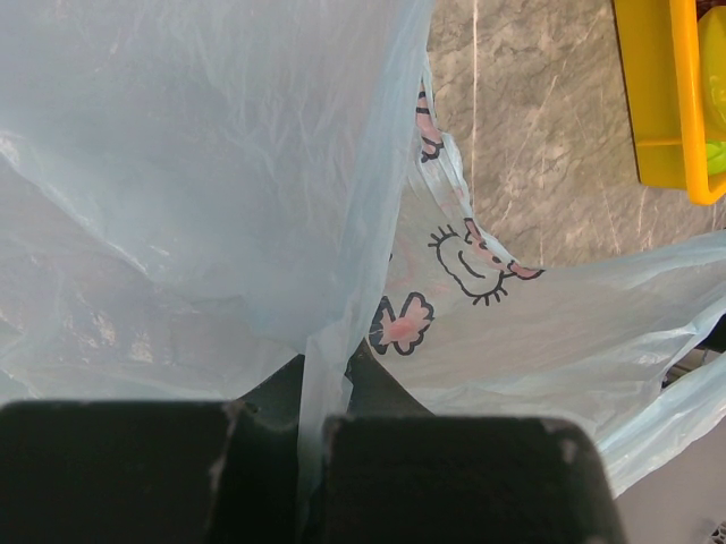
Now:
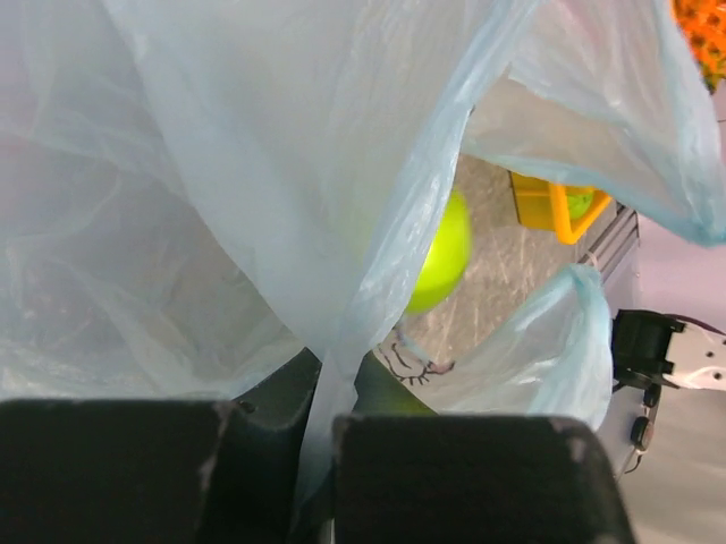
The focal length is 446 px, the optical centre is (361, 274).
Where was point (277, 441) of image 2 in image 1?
on the gripper
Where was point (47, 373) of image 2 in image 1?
[111, 296]
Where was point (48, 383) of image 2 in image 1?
[112, 306]
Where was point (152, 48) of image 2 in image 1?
out of view
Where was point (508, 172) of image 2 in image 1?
[628, 118]
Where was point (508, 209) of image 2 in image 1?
[626, 162]
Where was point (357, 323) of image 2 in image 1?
moved
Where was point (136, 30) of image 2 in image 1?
out of view
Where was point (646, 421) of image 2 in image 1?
out of view
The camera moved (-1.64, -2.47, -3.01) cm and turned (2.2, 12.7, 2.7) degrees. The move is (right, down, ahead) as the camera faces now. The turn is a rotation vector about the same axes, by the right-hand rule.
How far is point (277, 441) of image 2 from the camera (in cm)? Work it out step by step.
Match in image 1: it moves with the camera, so can't triangulate
Depth by eye ≈ 4.4 cm
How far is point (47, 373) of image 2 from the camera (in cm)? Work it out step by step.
Match in image 1: (111, 296)
Lens distortion: small
With the camera's turn undone = (111, 296) rotated by (-2.2, -12.7, -2.7) degrees = (-39, 335)
Parallax in x = -39 - 47 = -86 px
Pixels from centre = -39 - 361 = -400 px
Depth = (focal length · move right - pixels from centre · move ahead) / parallax = (446 · (-1.64) - (-400) · (-3.01)) / (-86) = (-731.44 - 1204) / (-86) = -1935.44 / (-86) = 22.5 cm
